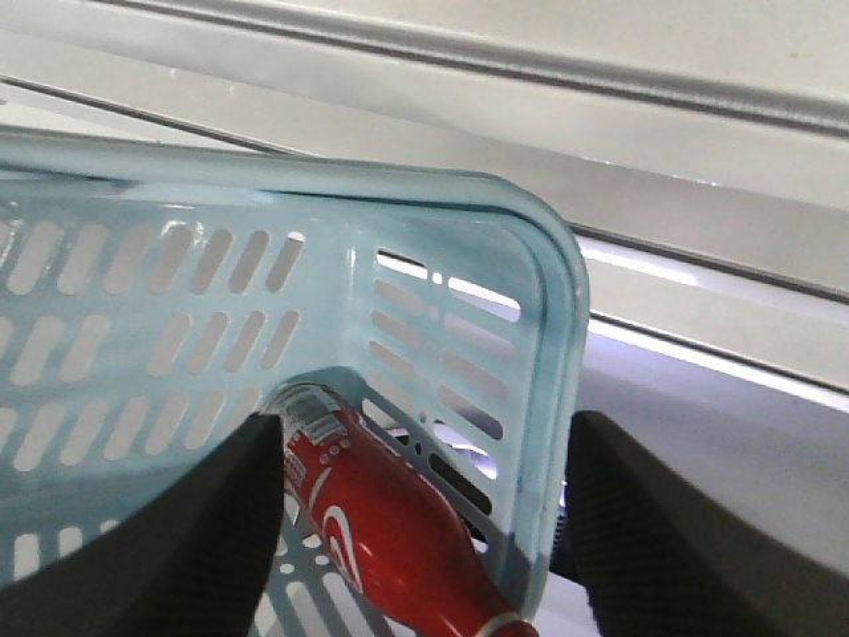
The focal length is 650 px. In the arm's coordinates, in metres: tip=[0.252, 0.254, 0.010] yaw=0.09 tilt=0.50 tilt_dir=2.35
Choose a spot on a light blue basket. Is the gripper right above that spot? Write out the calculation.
Light blue basket: pixel (358, 244)
Spot straight below the gripper: (522, 394)
Error right in the image ~ -0.098 m
Error up in the image ~ 0.060 m
Image right, in the arm's axes = (cos(yaw), sin(yaw)) = (cos(0.09), sin(0.09)) = (0.996, 0.090)
Image up, in the arm's axes = (-sin(yaw), cos(yaw)) = (-0.090, 0.996)
Move = error right * image right + error up * image up = -0.098 * (0.996, 0.090) + 0.060 * (-0.090, 0.996) = (-0.103, 0.051) m
New position = tip + move = (0.252, 0.254) + (-0.103, 0.051) = (0.149, 0.305) m
Length of the move = sqrt((-0.103)**2 + 0.051**2) = 0.115 m
Lined up (within 0.02 m)? 0.115 >= 0.02, so no
